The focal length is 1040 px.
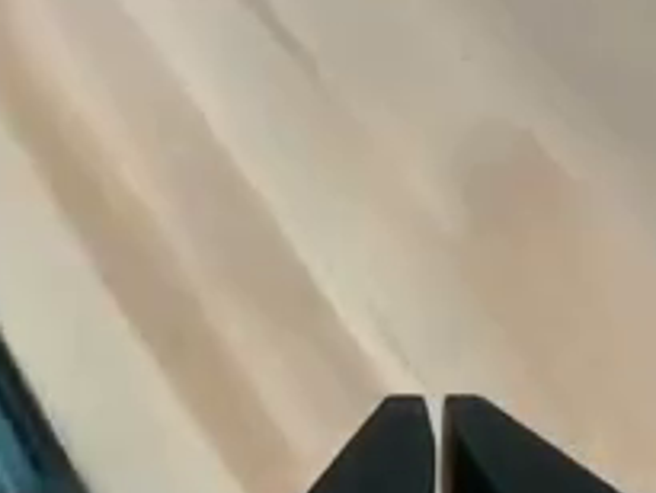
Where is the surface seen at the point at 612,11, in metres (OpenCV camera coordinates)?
(0.081, -0.067, 0.296)

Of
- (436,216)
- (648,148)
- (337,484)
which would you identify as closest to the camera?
(337,484)

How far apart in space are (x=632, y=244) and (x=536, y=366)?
0.047m

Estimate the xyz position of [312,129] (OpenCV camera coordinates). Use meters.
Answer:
(-0.005, -0.039, 0.355)

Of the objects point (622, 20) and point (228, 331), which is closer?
point (622, 20)

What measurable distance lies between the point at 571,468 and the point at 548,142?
23.2 centimetres

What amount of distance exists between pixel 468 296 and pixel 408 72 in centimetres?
7.4

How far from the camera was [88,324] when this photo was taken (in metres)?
0.417

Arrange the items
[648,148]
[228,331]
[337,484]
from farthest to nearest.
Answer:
[228,331] > [648,148] > [337,484]

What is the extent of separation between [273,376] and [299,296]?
3.1cm

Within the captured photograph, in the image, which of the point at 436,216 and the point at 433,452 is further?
the point at 436,216

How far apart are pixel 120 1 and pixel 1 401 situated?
173 millimetres

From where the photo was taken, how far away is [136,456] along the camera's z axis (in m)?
0.404

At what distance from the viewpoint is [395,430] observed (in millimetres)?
94

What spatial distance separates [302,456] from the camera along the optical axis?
361 millimetres

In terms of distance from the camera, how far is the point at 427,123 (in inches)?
13.01

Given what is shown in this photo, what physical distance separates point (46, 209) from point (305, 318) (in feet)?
0.438

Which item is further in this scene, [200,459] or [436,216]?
[200,459]

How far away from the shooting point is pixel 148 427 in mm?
401

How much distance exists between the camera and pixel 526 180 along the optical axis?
1.025ft

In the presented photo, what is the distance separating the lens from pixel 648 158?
0.957 ft

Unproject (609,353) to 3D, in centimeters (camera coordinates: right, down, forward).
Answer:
(8.2, 3.1, 29.9)

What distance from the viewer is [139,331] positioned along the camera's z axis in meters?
0.401
